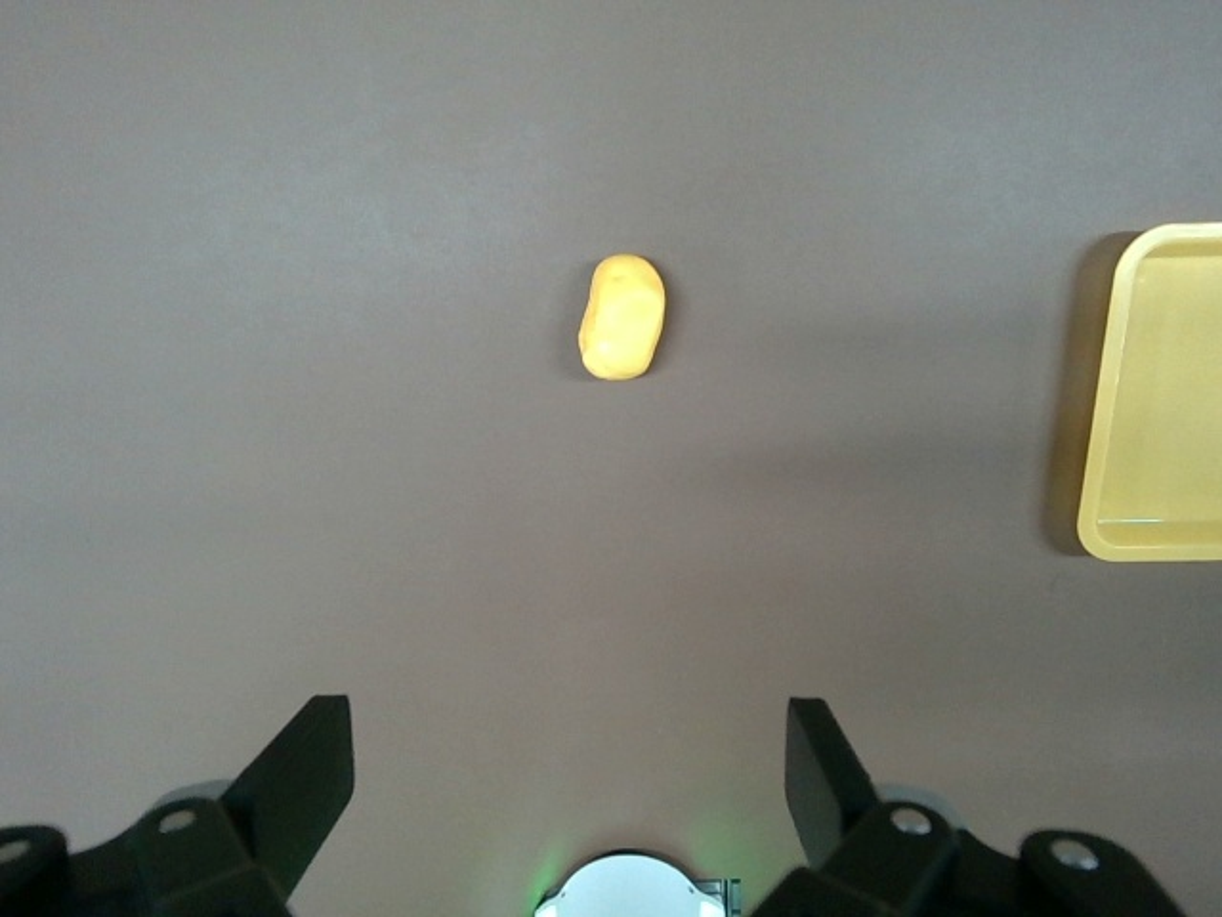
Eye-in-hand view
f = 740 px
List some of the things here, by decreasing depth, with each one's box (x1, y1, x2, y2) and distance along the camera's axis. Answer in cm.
yellow plastic tray: [1079, 224, 1222, 562]; 59.2 cm
yellow potato: [579, 254, 664, 380]; 53.9 cm

